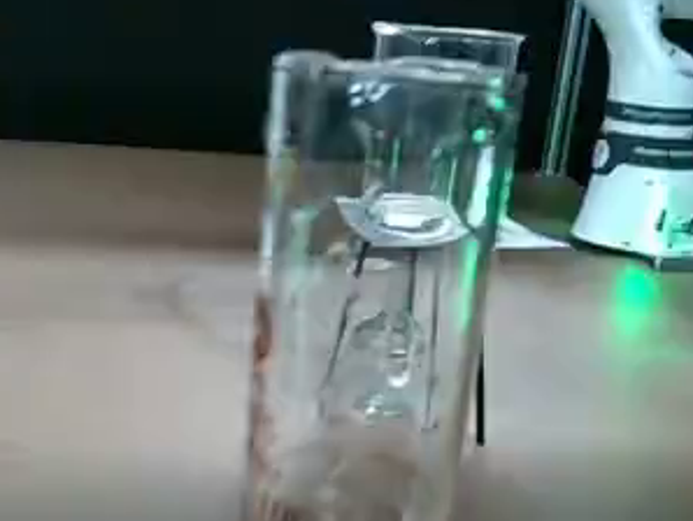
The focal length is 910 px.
The direct distance between the graduated cylinder at [349, 475] and the point at [1, 405] works out to 0.468 m.
The graduated cylinder at [349, 475] is at a depth of 0.146 m.
The camera sees the point at [515, 459] at a depth of 0.555 m.
The point at [287, 382] and the point at [343, 305] are 0.016 m apart.
Out of the point at [556, 159] and the point at [426, 126], the one further from the camera is the point at [556, 159].
For the point at [1, 405] versus the point at [343, 305], the deeper object is the point at [1, 405].
The distance between the lens and the point at [287, 382] is 0.142 m.
